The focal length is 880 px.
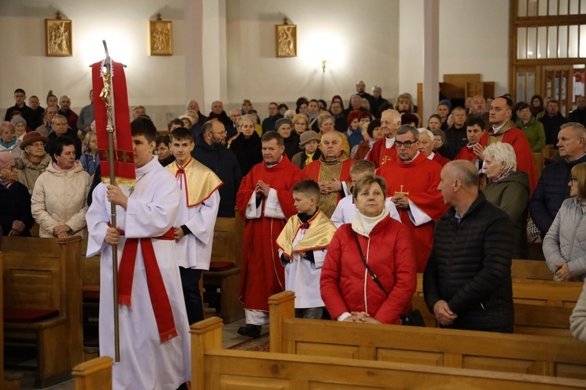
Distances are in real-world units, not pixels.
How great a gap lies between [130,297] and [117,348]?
1.09 feet

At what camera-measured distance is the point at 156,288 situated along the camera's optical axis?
17.2ft

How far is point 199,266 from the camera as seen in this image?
6.27 m

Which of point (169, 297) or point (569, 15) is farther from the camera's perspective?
point (569, 15)

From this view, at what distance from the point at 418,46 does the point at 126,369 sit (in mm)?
17616

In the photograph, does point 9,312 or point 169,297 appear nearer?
point 169,297

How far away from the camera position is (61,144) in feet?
23.5

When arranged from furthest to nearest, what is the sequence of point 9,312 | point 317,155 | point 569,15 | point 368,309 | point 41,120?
point 569,15 > point 41,120 > point 317,155 > point 9,312 > point 368,309

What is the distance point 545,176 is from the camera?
6508mm

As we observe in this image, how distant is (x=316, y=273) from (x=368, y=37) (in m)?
16.5

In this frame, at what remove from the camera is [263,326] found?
8094 millimetres

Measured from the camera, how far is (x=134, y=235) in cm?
509

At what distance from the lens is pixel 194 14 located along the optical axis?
15.1 m

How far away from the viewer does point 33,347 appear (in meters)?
7.17

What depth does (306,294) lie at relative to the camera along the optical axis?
256 inches

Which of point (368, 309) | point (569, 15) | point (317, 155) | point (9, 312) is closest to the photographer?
point (368, 309)

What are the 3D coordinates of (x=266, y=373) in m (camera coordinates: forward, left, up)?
(3.82, 0.11, -0.78)

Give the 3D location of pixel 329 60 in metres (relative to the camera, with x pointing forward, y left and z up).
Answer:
(22.31, -0.92, 3.42)

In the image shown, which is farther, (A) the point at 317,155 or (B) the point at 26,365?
(A) the point at 317,155

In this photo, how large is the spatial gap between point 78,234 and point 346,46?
15.9 meters

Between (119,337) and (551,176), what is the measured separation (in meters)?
3.36

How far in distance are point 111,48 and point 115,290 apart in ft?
53.8

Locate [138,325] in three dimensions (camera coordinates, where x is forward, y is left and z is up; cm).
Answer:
(523, 92, -78)
